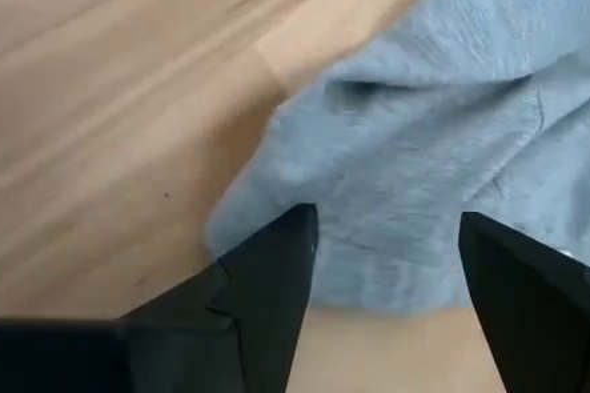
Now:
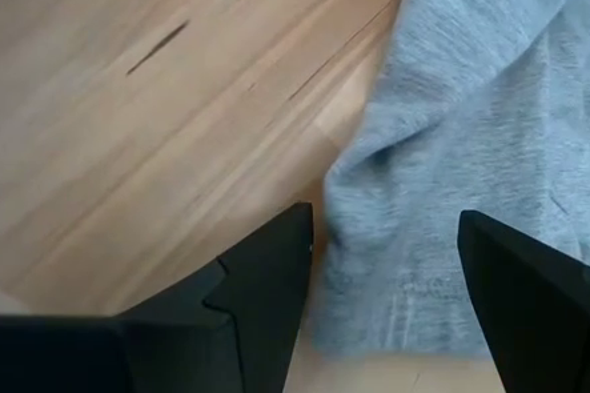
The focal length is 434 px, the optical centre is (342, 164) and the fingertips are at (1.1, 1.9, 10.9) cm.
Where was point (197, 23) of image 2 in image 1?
out of view
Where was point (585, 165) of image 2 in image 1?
[541, 160]
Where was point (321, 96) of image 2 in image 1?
[274, 12]
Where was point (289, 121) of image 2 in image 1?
[228, 33]
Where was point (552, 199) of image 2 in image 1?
[505, 180]
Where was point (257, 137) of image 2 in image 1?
[181, 45]
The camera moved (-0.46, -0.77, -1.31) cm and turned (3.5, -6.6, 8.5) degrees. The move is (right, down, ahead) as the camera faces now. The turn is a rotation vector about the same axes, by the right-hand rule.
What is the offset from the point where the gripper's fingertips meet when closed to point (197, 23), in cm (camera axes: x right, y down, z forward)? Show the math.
In image 1: out of view, so can't triangulate
Estimated depth ~ 10.3 cm
Right of the camera = (x - centre x) * depth / focal length = (197 - 342) * 10.3 / 434 = -3.4 cm
Down from the camera = (y - centre y) * depth / focal length = (23 - 164) * 10.3 / 434 = -3.3 cm
Offset = (right, down, depth) - fingertips = (-3.4, -3.3, 10.3) - (1.1, 1.9, 10.9) = (-4.5, -5.2, -0.6) cm
Would closing now pinch that exact spot? no
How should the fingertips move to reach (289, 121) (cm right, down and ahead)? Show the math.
In image 1: (228, 33)
Lens distortion: small
With the camera's turn undone = (228, 33) rotated by (-3.5, 6.6, -8.5) degrees = (266, 78)
Disparity in y = 78 - 121 = -43 px
Pixels from centre = 78 - 164 = -86 px
Depth = (focal length * move down - pixels from centre * move ahead) / disparity = (434 * (-0.77) - (-86) * (-1.31)) / (-43) = (-334.18 - 112.66) / (-43) = -446.84 / (-43) = 10.4 cm
Right of the camera = (x - centre x) * depth / focal length = (289 - 342) * 10.4 / 434 = -1.3 cm
Down from the camera = (y - centre y) * depth / focal length = (121 - 164) * 10.4 / 434 = -1.0 cm
Offset = (right, down, depth) - fingertips = (-1.3, -1.0, 10.4) - (1.1, 1.9, 10.9) = (-2.4, -2.9, -0.5) cm
Would closing now pinch that exact spot? no
